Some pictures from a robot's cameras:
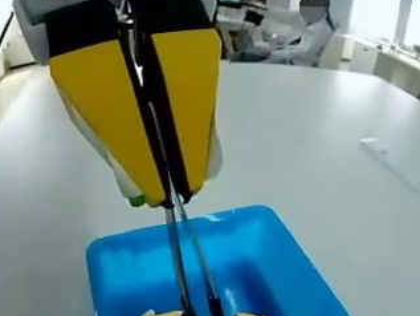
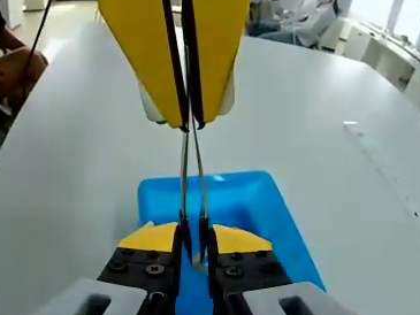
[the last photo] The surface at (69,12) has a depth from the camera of 103 inches.
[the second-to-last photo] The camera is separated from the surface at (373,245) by 9 inches.
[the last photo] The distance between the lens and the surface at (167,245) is 3 inches.
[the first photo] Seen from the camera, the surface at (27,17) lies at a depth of 3 inches.
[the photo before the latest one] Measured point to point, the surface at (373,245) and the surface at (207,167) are 9 inches apart.
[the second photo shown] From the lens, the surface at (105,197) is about 9 inches away.
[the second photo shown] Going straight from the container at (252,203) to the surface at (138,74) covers 8 inches.
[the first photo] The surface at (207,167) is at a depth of 3 inches.
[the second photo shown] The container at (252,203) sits 9 inches from the camera.
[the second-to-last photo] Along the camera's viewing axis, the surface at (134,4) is 3 inches out.
